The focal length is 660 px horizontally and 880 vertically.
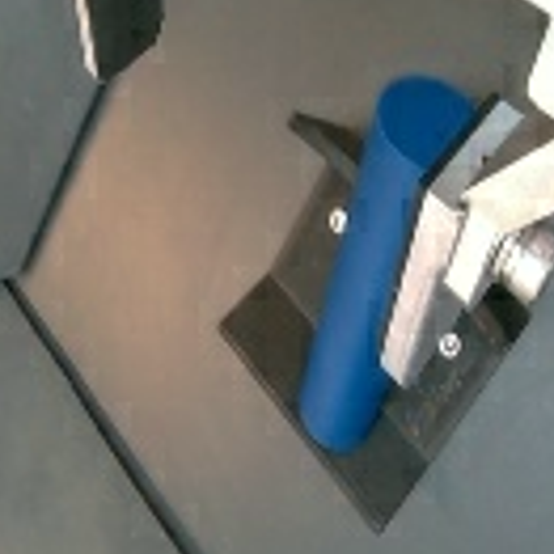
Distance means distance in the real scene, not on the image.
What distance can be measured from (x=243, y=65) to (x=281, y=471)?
0.602 feet

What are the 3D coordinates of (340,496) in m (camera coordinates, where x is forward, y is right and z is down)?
(0.381, 0.036, 0.095)

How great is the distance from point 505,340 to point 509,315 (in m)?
0.037

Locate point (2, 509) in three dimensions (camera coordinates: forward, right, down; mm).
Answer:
(420, -182, 116)

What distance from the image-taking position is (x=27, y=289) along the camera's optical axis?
0.480 metres

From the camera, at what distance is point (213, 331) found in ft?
1.354

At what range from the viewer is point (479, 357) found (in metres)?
0.337

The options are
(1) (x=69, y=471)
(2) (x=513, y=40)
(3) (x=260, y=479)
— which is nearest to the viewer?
(2) (x=513, y=40)

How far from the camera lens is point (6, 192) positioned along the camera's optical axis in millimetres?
451

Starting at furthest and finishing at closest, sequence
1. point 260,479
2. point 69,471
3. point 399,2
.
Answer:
point 69,471 → point 260,479 → point 399,2

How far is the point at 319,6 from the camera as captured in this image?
14.66 inches

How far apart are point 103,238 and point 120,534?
15.0 cm

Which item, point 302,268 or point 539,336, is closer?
point 539,336

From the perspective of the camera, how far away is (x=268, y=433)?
0.399 meters

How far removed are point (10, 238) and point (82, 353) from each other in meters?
0.082

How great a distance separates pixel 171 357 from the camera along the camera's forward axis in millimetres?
427

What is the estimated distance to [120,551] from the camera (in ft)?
1.371

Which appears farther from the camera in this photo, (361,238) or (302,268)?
(302,268)

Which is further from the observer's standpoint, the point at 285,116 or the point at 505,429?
the point at 285,116

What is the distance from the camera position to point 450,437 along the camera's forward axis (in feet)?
1.158

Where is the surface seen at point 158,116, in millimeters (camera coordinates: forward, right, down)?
(422, -77, -77)

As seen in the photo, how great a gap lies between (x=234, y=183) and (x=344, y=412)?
0.135m
